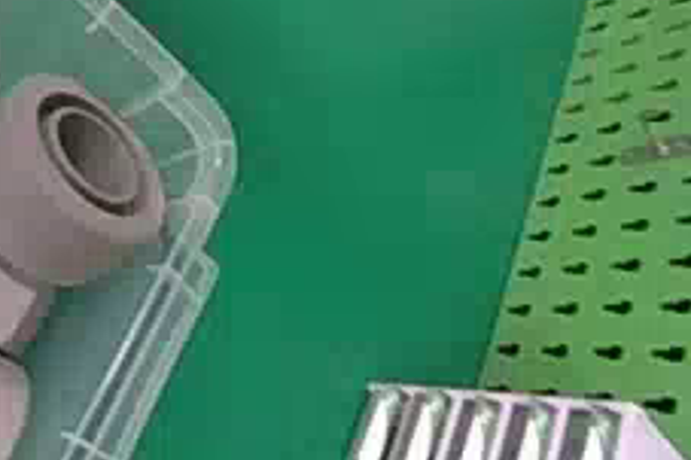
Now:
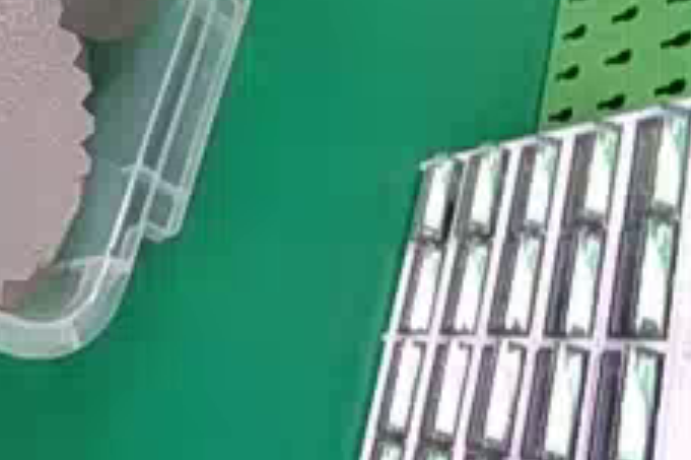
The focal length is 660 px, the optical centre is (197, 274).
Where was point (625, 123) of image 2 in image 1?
[559, 406]
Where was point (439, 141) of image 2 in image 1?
[390, 371]
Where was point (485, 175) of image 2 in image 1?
[426, 418]
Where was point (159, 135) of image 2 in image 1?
[103, 409]
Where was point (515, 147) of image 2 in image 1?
[457, 398]
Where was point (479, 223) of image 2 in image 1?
out of view
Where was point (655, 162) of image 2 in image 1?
[581, 459]
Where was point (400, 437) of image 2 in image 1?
out of view
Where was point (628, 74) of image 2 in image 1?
[574, 326]
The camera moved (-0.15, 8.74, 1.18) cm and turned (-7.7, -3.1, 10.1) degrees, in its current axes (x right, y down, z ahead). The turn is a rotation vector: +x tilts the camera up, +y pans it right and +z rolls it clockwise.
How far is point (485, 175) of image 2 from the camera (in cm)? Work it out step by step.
In image 1: (426, 418)
Lens distortion: small
Corrected for the turn = (426, 418) rotated by (7.7, 3.1, -10.1) degrees = (477, 284)
Parallax in y = 284 − 175 = 109 px
Pixels from centre = 284 − 274 = 10 px
Depth = (focal length × move down − pixels from centre × move ahead) ÷ parallax = (660 × 8.74 − 10 × 1.18) ÷ 109 = (5768.4 − 11.8) ÷ 109 = 5756.6 ÷ 109 = 52.8 cm
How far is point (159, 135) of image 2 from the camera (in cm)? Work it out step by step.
In image 1: (103, 409)
Lens distortion: small
Corrected for the turn = (103, 409) rotated by (7.7, 3.1, -10.1) degrees = (157, 329)
Parallax in y = 329 − 135 = 194 px
Pixels from centre = 329 − 274 = 55 px
Depth = (focal length × move down − pixels from centre × move ahead) ÷ parallax = (660 × 8.74 − 55 × 1.18) ÷ 194 = (5768.4 − 64.9) ÷ 194 = 5703.5 ÷ 194 = 29.4 cm
